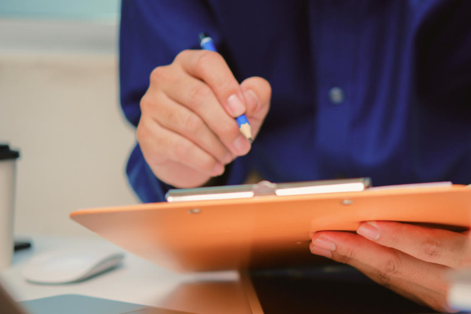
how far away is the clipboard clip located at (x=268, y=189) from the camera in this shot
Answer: Approx. 32.7 centimeters.
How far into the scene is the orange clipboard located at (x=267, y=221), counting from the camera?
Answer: Approx. 29.1 centimeters.
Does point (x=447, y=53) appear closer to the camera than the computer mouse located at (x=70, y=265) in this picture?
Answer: No.
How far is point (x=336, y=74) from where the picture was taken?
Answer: Approx. 56.5 centimeters.
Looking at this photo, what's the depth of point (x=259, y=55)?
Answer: Approx. 61.8 centimeters.
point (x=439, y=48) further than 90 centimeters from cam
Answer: No.
